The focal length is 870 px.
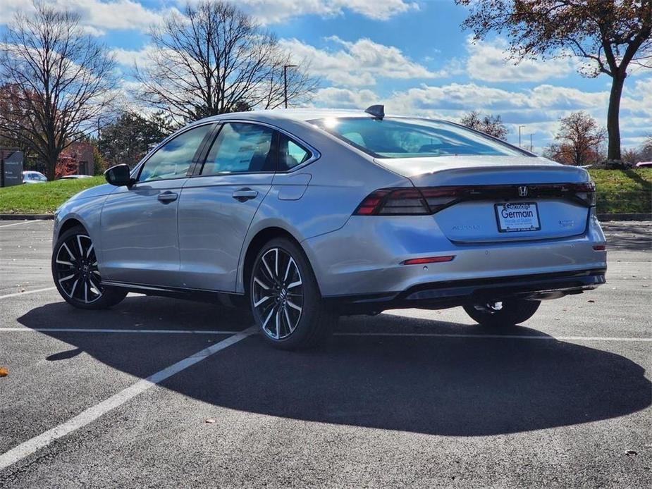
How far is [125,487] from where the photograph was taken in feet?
10.9

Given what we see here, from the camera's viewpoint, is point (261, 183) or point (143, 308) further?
point (143, 308)

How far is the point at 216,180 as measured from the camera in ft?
20.9

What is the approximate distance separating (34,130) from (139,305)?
51492mm

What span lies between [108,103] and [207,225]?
5069 cm

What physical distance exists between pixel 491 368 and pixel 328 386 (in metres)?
1.08

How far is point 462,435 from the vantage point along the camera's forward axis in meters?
3.91

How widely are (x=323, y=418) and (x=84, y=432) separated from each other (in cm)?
113

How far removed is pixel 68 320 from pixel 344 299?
3087 millimetres

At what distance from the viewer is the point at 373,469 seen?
348 cm

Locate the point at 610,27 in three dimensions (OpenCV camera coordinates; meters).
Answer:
(9.78, -7.44, 29.77)

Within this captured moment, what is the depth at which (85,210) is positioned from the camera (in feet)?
25.6

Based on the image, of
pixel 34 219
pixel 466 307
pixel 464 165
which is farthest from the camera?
pixel 34 219

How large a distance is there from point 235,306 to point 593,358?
8.19 feet

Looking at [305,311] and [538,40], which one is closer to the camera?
[305,311]

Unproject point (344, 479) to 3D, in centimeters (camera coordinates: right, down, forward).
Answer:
(7, 91, 336)

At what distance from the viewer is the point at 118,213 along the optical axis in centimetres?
737

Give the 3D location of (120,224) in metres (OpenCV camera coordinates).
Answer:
(-1.73, -0.17, 7.31)

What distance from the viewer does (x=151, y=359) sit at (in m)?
5.68

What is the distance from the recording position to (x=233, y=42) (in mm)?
46719

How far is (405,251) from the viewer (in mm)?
5035

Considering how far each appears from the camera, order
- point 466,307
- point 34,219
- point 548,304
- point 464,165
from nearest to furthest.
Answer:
point 464,165 → point 466,307 → point 548,304 → point 34,219

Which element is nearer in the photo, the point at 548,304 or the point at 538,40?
the point at 548,304
